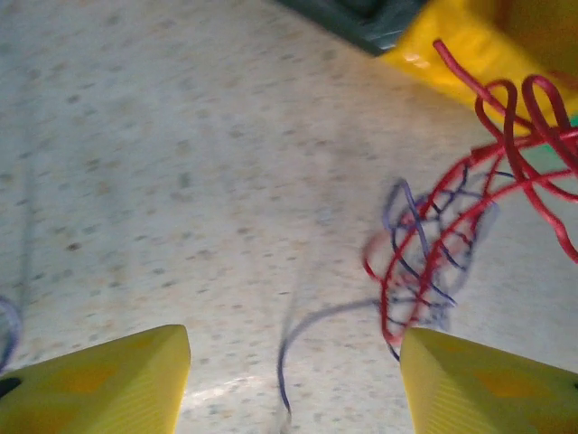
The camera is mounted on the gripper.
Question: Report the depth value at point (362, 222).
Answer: Roughly 17.1 cm

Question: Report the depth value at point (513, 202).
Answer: Roughly 24.2 cm

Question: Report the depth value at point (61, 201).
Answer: Roughly 10.7 cm

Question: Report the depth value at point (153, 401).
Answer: Roughly 7.3 cm

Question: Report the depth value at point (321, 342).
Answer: Roughly 16.3 cm

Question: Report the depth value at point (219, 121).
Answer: Roughly 13.1 cm

